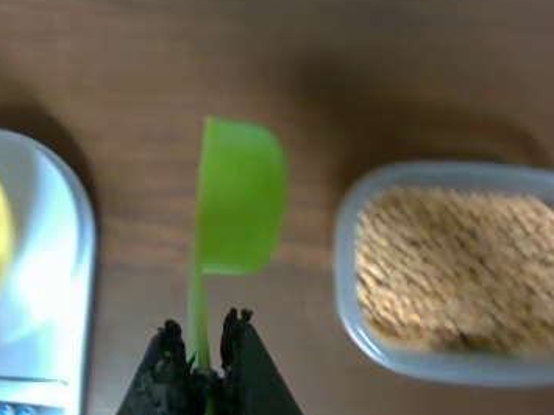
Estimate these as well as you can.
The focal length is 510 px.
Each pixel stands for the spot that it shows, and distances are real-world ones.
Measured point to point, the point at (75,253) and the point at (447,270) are 22.5 cm apart.
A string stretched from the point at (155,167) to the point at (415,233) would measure 17.8 cm.
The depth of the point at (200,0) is 38.4 cm.
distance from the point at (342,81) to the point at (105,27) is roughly 18.5 cm
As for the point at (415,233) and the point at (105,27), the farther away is the point at (105,27).
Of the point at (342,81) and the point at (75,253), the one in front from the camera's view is the point at (75,253).
